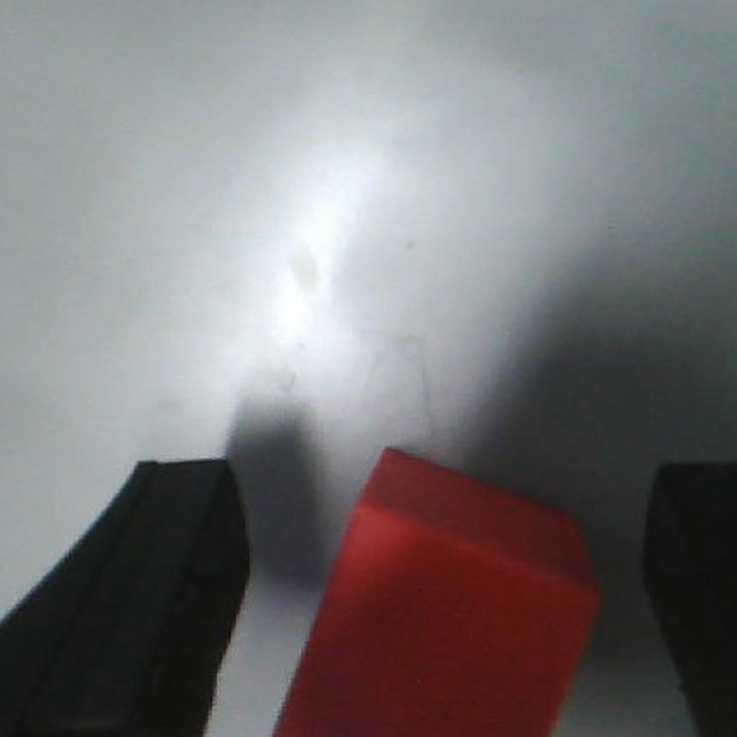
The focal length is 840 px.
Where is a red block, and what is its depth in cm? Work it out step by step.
Location: (459, 607)
Edge pixels: (327, 590), (570, 678)
Apparent size = √((570 − 327)² + (678 − 590)²) = 258 px
Actual size ≈ 3.4 cm
Distance from the camera = focal length × actual size ÷ apparent size = 840 × 3.4 ÷ 258 = 11.1 cm
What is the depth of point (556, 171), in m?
0.153
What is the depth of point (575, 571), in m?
0.118
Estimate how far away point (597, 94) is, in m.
0.151
